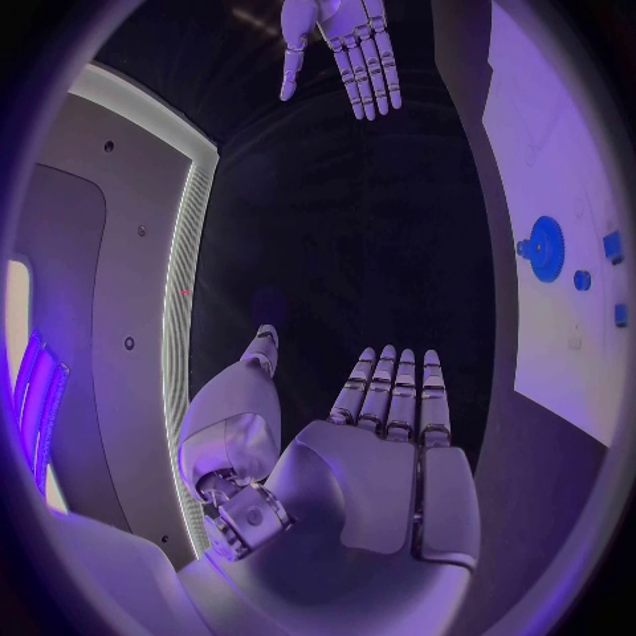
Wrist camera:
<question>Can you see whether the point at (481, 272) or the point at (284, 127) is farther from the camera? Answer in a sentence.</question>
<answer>Comparing how far the point at (481, 272) and the point at (284, 127) are from the camera, the farther is the point at (284, 127).</answer>
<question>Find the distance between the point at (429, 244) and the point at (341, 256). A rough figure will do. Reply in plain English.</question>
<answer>Straight-line distance, the point at (429, 244) to the point at (341, 256): 34 cm.</answer>
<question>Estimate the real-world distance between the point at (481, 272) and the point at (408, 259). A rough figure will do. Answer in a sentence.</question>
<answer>Measured in 3D, the distance from the point at (481, 272) to the point at (408, 259) is 27 cm.</answer>
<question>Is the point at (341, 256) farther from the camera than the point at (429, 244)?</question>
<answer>yes</answer>
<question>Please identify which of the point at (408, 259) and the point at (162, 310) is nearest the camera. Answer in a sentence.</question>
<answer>The nearer to the camera, of the point at (408, 259) and the point at (162, 310), is the point at (408, 259).</answer>
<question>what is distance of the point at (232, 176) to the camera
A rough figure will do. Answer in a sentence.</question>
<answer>In camera coordinates, the point at (232, 176) has a depth of 101 cm.</answer>
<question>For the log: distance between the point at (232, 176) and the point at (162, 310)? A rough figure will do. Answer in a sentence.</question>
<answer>The estimated distance from the point at (162, 310) to the point at (232, 176) is 90 cm.</answer>
